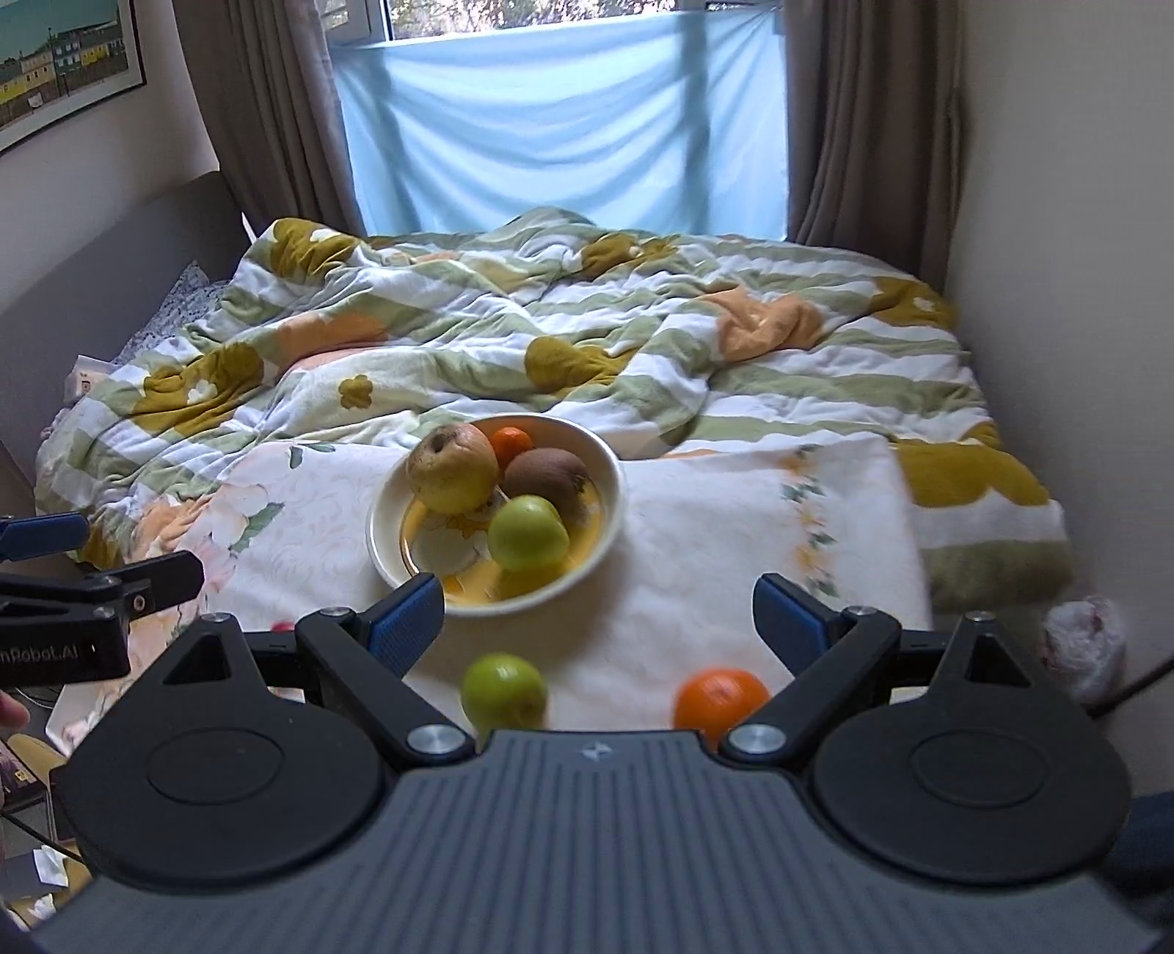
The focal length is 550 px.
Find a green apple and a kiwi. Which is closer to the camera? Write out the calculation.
Green apple: at (503, 690), depth ≈ 27.3 cm
Kiwi: at (544, 472), depth ≈ 39.7 cm
Depths: 27.3 < 39.7
Closer: green apple
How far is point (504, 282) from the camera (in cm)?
109.7
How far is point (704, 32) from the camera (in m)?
1.088
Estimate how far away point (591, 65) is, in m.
1.200
